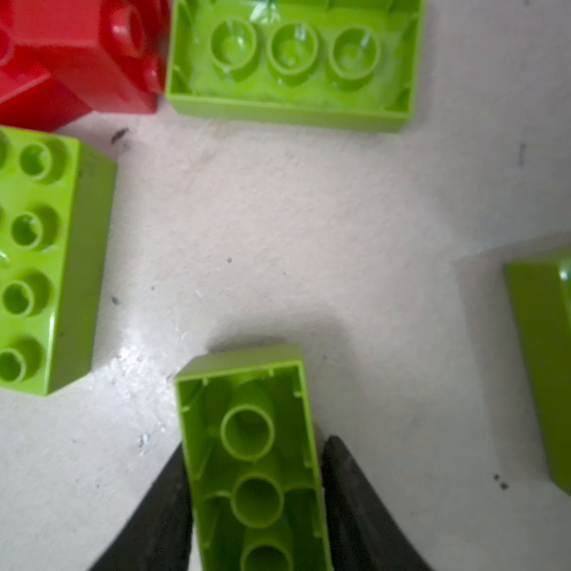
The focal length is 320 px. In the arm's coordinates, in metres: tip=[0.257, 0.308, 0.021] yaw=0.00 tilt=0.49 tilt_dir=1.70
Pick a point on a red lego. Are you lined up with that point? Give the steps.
Red lego: pixel (97, 42)
Where the gripper would land: (258, 465)
Error right in the image ≈ -0.031 m
Error up in the image ≈ 0.097 m
Image right, in the arm's axes = (cos(yaw), sin(yaw)) = (cos(0.00), sin(0.00)) = (1.000, 0.000)
Image up, in the arm's axes = (-sin(yaw), cos(yaw)) = (0.000, 1.000)
Move = error right × image right + error up × image up = -0.031 × (1.000, 0.000) + 0.097 × (0.000, 1.000) = (-0.031, 0.097) m
Goal = tip + move = (0.257, 0.308) + (-0.031, 0.097) = (0.226, 0.405) m
Length of the move = √((-0.031)² + 0.097²) = 0.102 m
Lined up (within 0.02 m)? 0.102 ≥ 0.02, so no
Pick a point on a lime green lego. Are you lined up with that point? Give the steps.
Lime green lego: pixel (30, 211)
Where the gripper would land: (258, 465)
Error right in the image ≈ -0.054 m
Error up in the image ≈ 0.067 m
Image right, in the arm's axes = (cos(yaw), sin(yaw)) = (cos(0.00), sin(0.00)) = (1.000, 0.000)
Image up, in the arm's axes = (-sin(yaw), cos(yaw)) = (0.000, 1.000)
Move = error right × image right + error up × image up = -0.054 × (1.000, 0.000) + 0.067 × (0.000, 1.000) = (-0.054, 0.067) m
Goal = tip + move = (0.257, 0.308) + (-0.054, 0.067) = (0.203, 0.375) m
Length of the move = √((-0.054)² + 0.067²) = 0.086 m
Lined up (within 0.02 m)? 0.086 ≥ 0.02, so no
